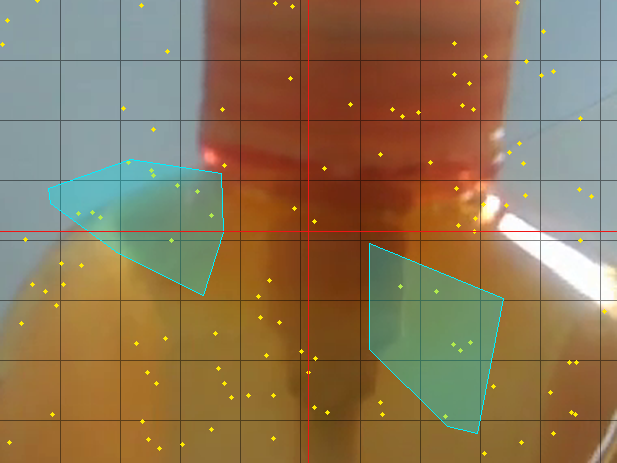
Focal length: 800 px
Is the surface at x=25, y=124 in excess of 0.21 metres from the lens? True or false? True.
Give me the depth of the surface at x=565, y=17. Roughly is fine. About 0.78 metres.
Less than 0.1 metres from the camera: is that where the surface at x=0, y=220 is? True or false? False.
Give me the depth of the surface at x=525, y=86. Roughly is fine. About 0.76 metres.
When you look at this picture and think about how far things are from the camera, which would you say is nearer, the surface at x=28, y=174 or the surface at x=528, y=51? The surface at x=28, y=174.
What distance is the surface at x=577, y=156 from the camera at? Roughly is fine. About 0.75 metres.
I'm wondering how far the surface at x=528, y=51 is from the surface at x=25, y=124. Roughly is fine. About 0.54 metres.
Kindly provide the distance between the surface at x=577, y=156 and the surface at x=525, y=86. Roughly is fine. About 0.08 metres.
